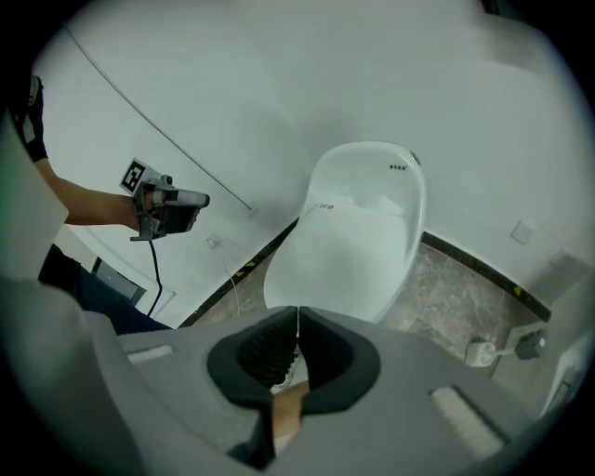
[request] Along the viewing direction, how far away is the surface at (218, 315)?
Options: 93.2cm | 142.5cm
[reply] 93.2cm
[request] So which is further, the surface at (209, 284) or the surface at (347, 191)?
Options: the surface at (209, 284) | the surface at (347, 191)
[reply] the surface at (209, 284)
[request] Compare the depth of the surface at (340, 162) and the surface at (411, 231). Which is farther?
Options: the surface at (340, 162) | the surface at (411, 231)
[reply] the surface at (340, 162)
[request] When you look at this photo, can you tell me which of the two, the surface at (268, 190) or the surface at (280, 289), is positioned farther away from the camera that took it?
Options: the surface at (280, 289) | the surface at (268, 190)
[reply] the surface at (268, 190)
